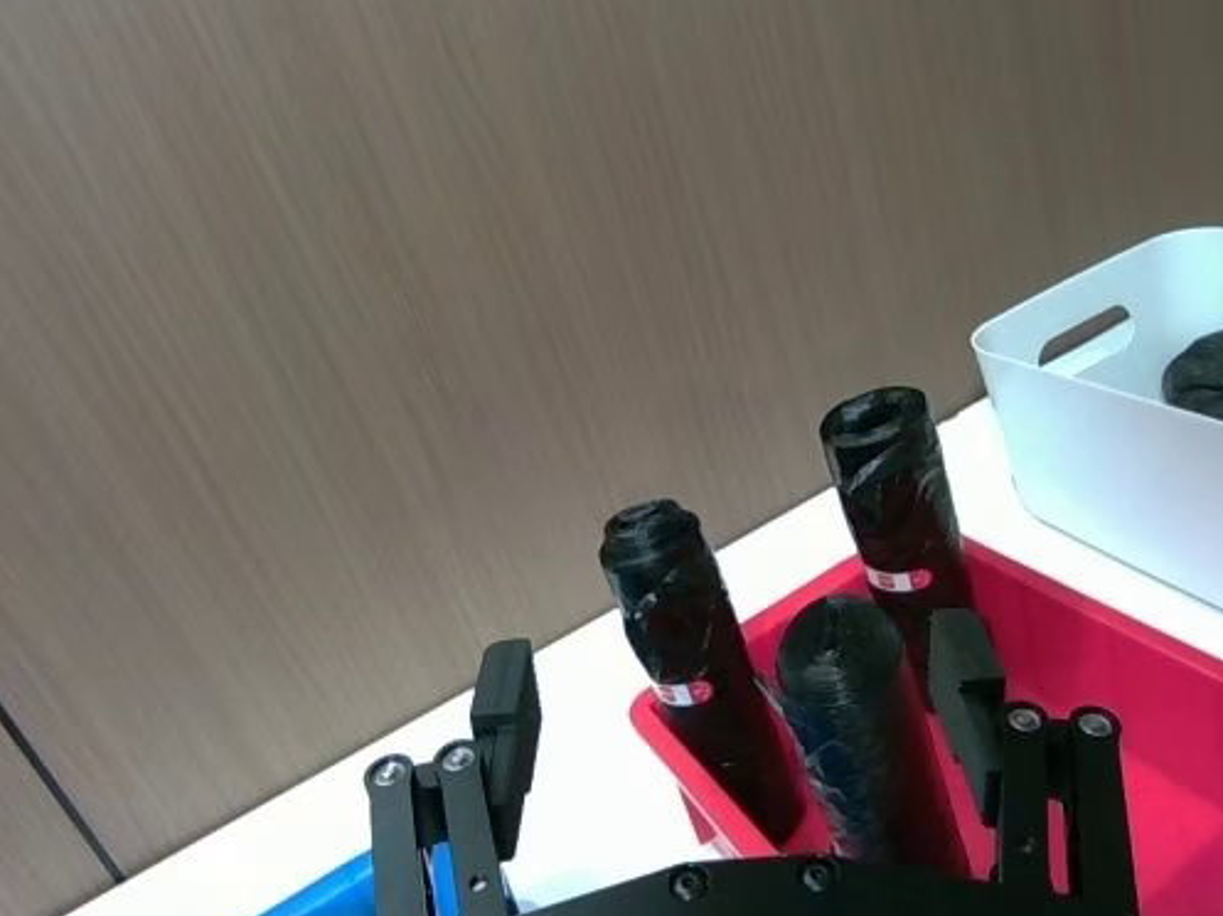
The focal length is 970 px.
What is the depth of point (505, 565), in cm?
58.0
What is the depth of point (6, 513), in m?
0.459
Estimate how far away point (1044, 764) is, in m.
0.151
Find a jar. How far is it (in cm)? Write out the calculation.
Position in the image: (734, 710)
Opposite edges: (655, 692), (749, 656)
Size in the image = √((749 − 655)² + (692 − 656)²) = 101 px
Physical size ≈ 4.0 cm
Distance from the camera = focal length × physical size ÷ size in the image = 970 × 4.0 ÷ 101 = 38.4 cm
